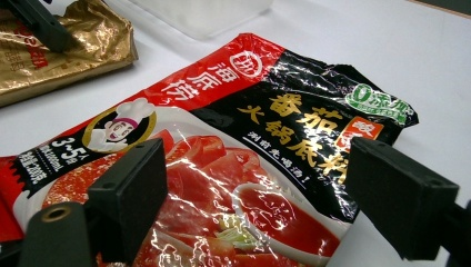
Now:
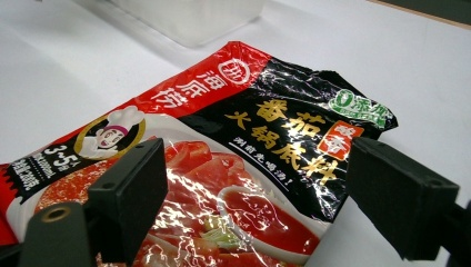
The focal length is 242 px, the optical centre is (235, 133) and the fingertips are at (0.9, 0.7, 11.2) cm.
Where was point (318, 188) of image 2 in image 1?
[336, 187]
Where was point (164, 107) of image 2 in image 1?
[175, 99]
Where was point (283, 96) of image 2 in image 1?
[298, 90]
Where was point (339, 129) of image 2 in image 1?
[357, 125]
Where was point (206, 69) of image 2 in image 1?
[217, 61]
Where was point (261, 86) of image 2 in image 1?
[274, 79]
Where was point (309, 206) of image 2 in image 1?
[328, 205]
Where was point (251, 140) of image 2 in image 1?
[265, 135]
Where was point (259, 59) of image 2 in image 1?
[272, 52]
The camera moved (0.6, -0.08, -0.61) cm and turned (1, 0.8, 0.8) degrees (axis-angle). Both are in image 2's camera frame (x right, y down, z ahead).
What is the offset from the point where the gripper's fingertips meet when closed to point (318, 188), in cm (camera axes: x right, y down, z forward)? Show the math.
Match in image 1: (336, 187)
Lens distortion: small
Corrected for the turn = (336, 187) rotated by (-1, -0.8, -0.8) degrees = (333, 190)
Parallax in x = 333 - 318 = 15 px
Pixels from centre = 333 - 235 = 98 px
Depth = (focal length · move right - pixels from centre · move ahead) / parallax = (242 · 0.6 - 98 · (-0.61)) / 15 = (145.2 - (-59.78)) / 15 = 204.98 / 15 = 13.7 cm
Right of the camera = (x - centre x) · depth / focal length = (318 - 235) · 13.7 / 242 = 4.7 cm
Down from the camera = (y - centre y) · depth / focal length = (188 - 133) · 13.7 / 242 = 3.1 cm
Offset = (right, down, depth) - fingertips = (4.7, 3.1, 13.7) - (0.9, 0.7, 11.2) = (3.8, 2.4, 2.5) cm
Would the fingertips close on that exact spot? no
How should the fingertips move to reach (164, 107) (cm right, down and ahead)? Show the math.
Match in image 1: (175, 99)
Lens distortion: small
Corrected for the turn = (175, 99) rotated by (-1, -0.8, -0.8) degrees = (171, 104)
Parallax in x = 171 - 164 = 7 px, too small to triangulate
Depth by eye ≈ 14.8 cm
Right of the camera = (x - centre x) · depth / focal length = (164 - 235) · 14.8 / 242 = -4.3 cm
Down from the camera = (y - centre y) · depth / focal length = (107 - 133) · 14.8 / 242 = -1.6 cm
Offset = (right, down, depth) - fingertips = (-4.3, -1.6, 14.8) - (0.9, 0.7, 11.2) = (-5.2, -2.3, 3.6) cm
Would the fingertips close on that exact spot? no
